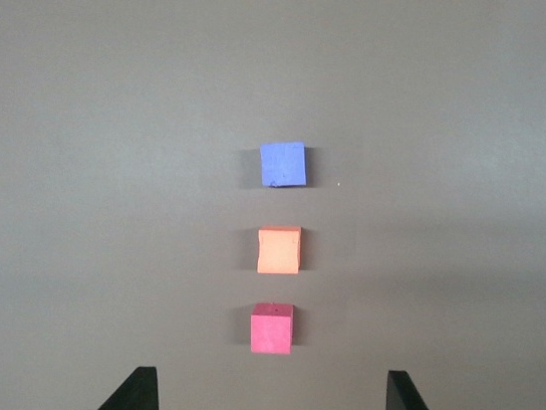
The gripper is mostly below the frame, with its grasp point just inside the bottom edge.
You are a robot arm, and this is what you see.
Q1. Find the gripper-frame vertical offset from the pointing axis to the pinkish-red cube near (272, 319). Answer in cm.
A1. 8.3 centimeters down

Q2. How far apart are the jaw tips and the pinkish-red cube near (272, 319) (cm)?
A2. 41.7 centimeters

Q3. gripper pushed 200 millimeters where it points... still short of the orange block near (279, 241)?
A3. Yes

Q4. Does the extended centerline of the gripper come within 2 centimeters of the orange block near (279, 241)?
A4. No

